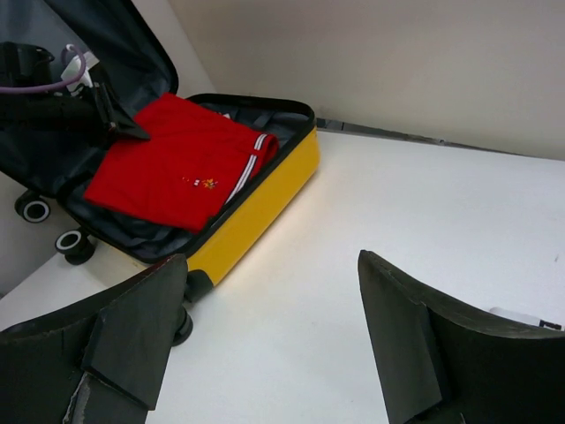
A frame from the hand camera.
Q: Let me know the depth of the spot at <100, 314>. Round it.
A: 8 centimeters
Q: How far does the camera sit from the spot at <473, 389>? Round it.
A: 6 centimeters
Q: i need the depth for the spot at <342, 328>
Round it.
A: 45 centimeters
